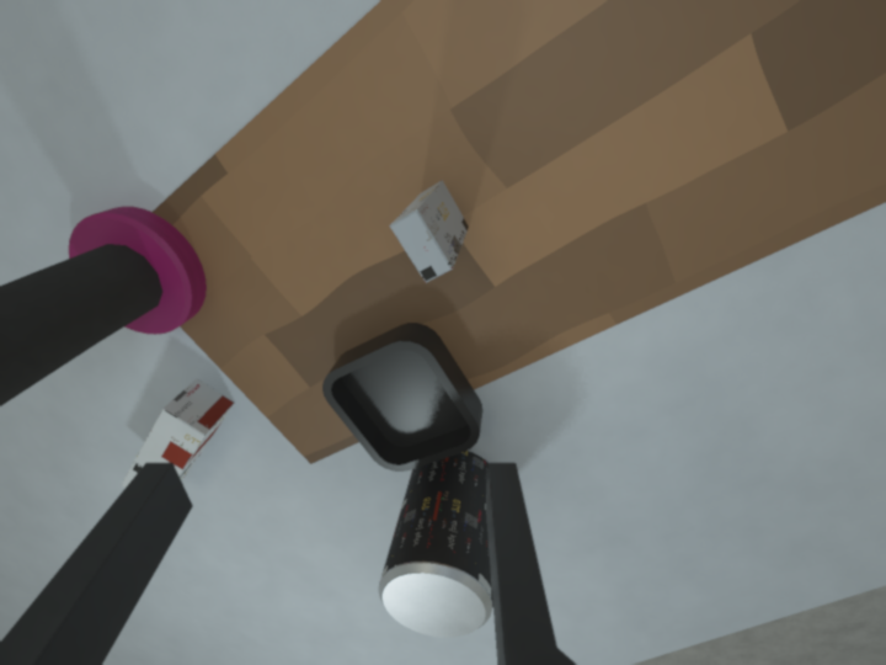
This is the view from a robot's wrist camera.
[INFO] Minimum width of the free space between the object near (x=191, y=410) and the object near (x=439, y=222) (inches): 9
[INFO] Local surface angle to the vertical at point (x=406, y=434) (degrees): 90
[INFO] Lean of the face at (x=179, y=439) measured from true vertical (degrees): 90
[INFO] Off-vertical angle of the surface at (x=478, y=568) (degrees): 0
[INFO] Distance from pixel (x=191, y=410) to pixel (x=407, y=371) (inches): 7
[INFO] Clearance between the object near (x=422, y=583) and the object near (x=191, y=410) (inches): 6
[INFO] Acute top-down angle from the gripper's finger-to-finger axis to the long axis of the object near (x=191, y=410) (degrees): 52
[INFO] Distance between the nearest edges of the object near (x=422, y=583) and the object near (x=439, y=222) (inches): 7
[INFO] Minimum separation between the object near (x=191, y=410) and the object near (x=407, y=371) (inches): 4
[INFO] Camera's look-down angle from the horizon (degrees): 60
